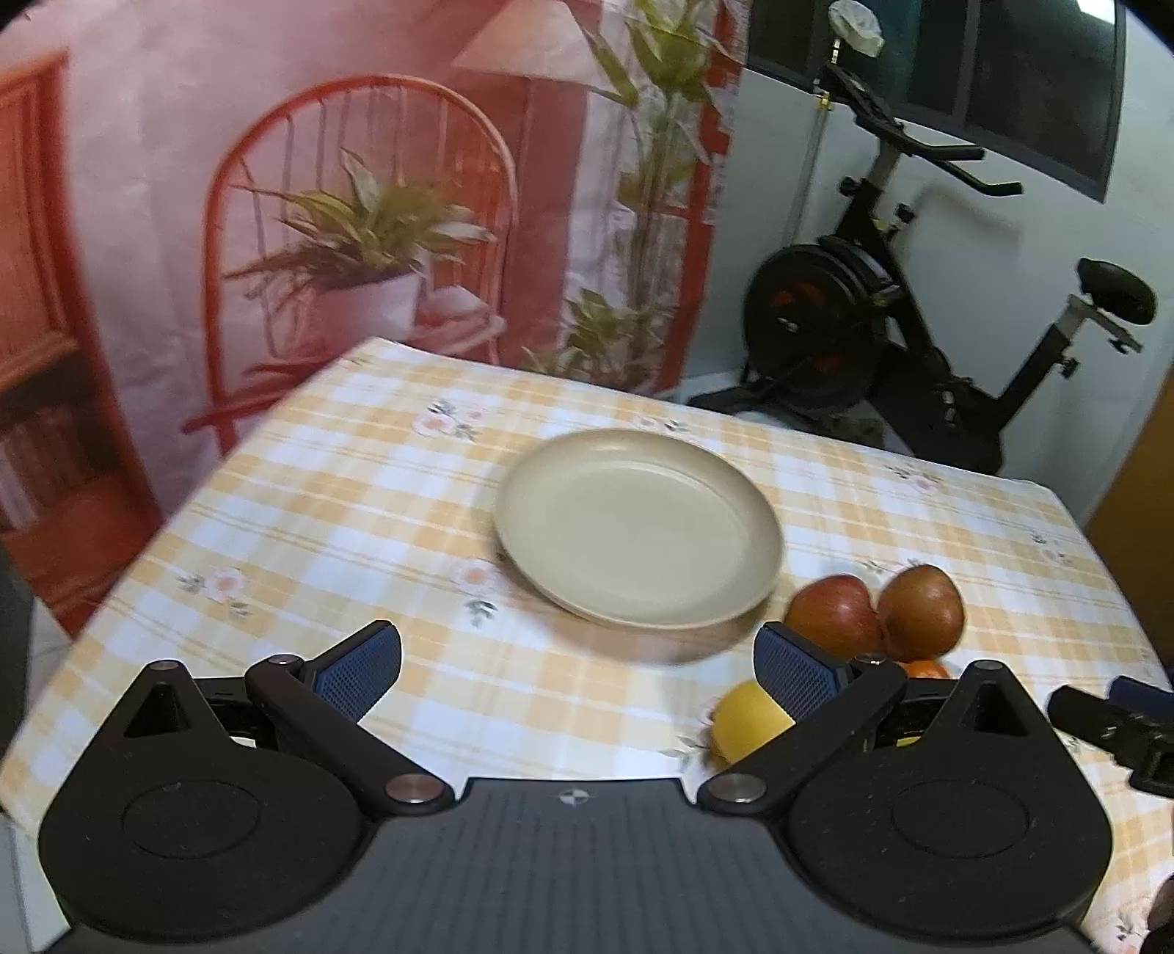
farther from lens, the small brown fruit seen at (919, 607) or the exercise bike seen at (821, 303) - The exercise bike
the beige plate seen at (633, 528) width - 19.6 cm
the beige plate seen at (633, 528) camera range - 38.4 cm
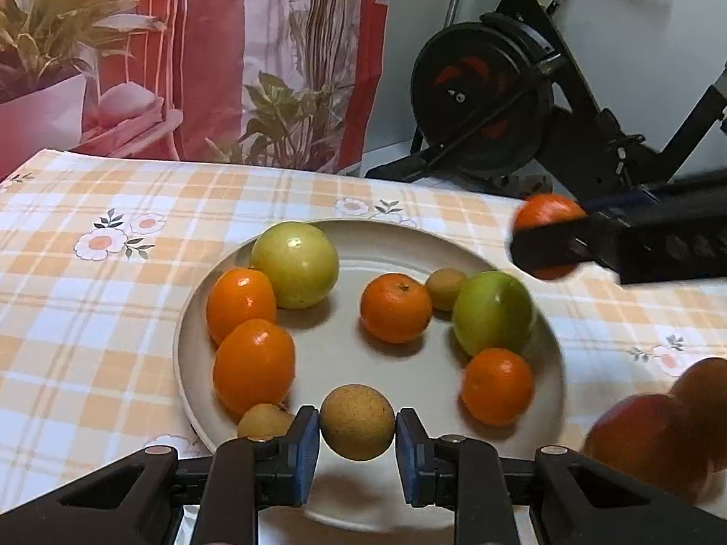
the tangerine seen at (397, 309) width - 3.7 cm
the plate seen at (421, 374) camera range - 24.0 cm
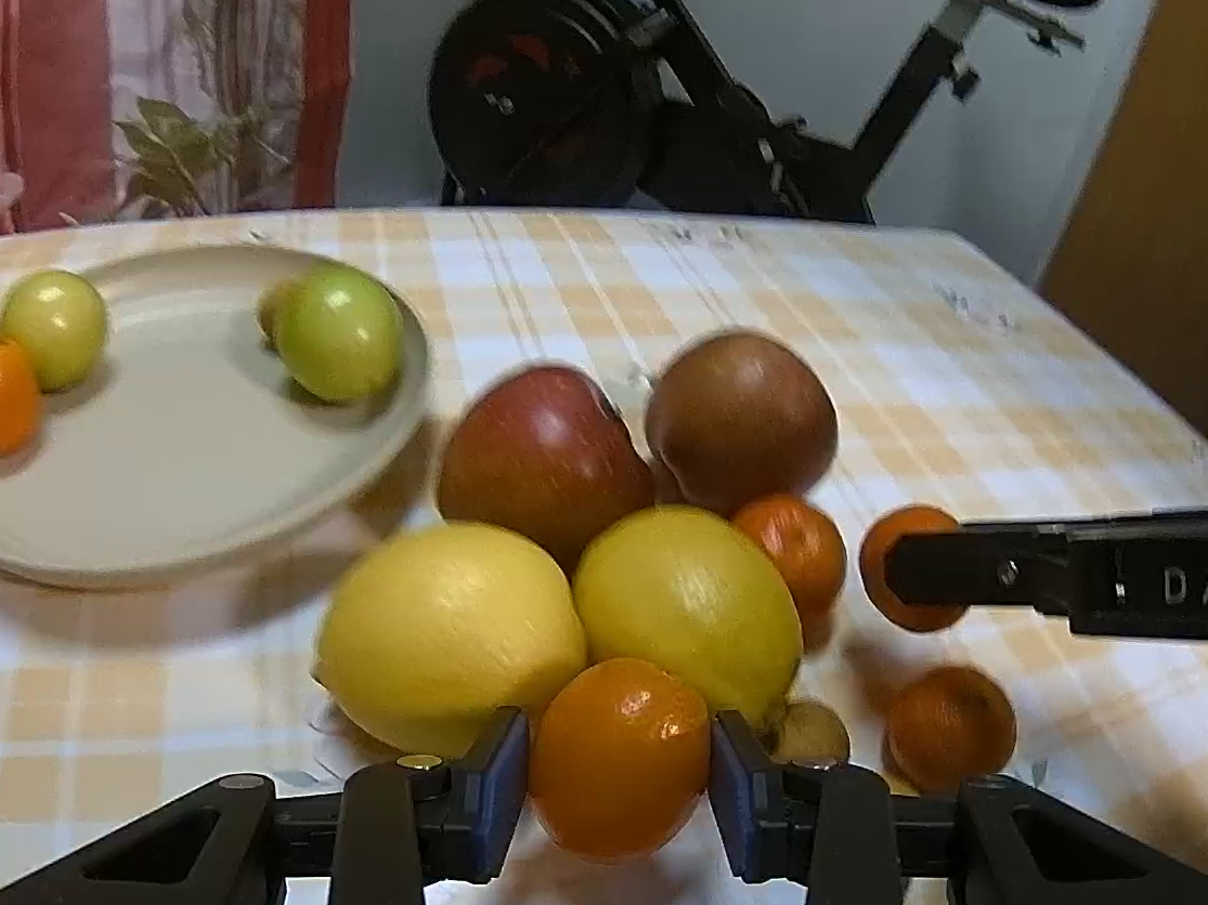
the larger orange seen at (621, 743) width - 3.3 cm
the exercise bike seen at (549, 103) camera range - 123.9 cm
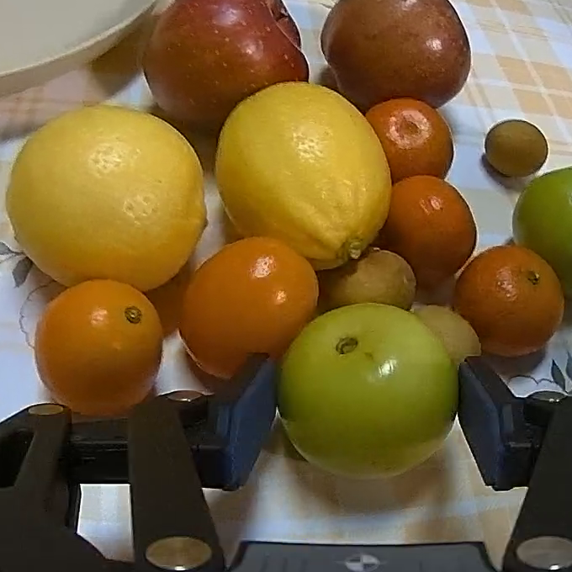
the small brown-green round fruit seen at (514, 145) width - 2.9 cm
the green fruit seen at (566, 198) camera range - 21.9 cm
